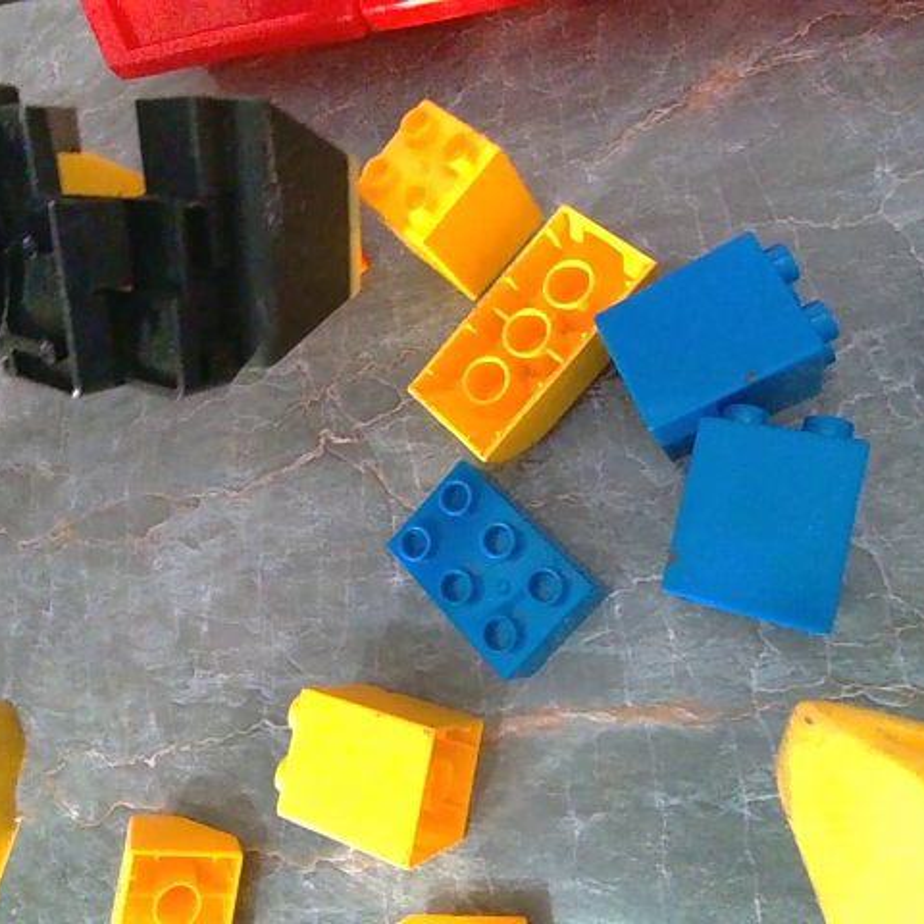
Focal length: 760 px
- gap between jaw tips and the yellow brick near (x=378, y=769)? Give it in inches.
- I estimate 3.6 in.
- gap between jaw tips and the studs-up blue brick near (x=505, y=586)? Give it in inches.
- I estimate 3.7 in.
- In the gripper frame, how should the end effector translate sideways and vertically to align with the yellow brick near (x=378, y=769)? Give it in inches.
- In gripper coordinates, pointing the fingers straight at the yellow brick near (x=378, y=769) calls for a shift of 0.2 in to the left and 2.8 in down.
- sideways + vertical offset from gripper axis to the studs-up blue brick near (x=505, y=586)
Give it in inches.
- Move the gripper 1.0 in to the right and 1.4 in down.
